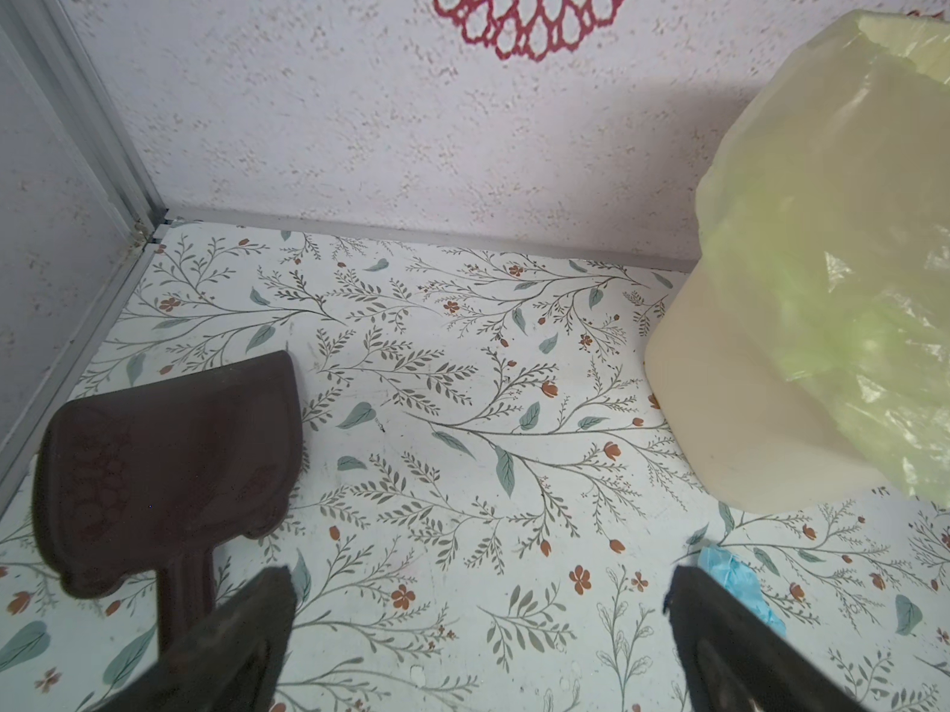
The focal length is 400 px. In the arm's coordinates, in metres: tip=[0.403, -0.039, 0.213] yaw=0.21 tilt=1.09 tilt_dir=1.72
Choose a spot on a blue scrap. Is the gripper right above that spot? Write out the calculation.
Blue scrap: pixel (742, 581)
Going straight down, the gripper lands at: (434, 642)
Error right in the image ≈ 0.220 m
Error up in the image ≈ 0.033 m
Image right, in the arm's axes = (cos(yaw), sin(yaw)) = (cos(0.21), sin(0.21)) = (0.978, 0.208)
Image up, in the arm's axes = (-sin(yaw), cos(yaw)) = (-0.208, 0.978)
Move = error right × image right + error up × image up = 0.220 × (0.978, 0.208) + 0.033 × (-0.208, 0.978) = (0.208, 0.078) m
Target = tip + move = (0.403, -0.039) + (0.208, 0.078) = (0.611, 0.039) m
Distance to move = √(0.208² + 0.078²) = 0.222 m
Lined up (within 0.02 m)? 0.222 ≥ 0.02, so no
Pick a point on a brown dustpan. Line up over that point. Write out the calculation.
Brown dustpan: pixel (168, 463)
Going straight down, the gripper lands at: (434, 642)
Error right in the image ≈ -0.198 m
Error up in the image ≈ 0.102 m
Image right, in the arm's axes = (cos(yaw), sin(yaw)) = (cos(0.21), sin(0.21)) = (0.978, 0.208)
Image up, in the arm's axes = (-sin(yaw), cos(yaw)) = (-0.208, 0.978)
Move = error right × image right + error up × image up = -0.198 × (0.978, 0.208) + 0.102 × (-0.208, 0.978) = (-0.215, 0.059) m
Target = tip + move = (0.403, -0.039) + (-0.215, 0.059) = (0.188, 0.020) m
Distance to move = √((-0.215)² + 0.059²) = 0.223 m
Lined up already (within 0.02 m)? 0.223 ≥ 0.02, so no
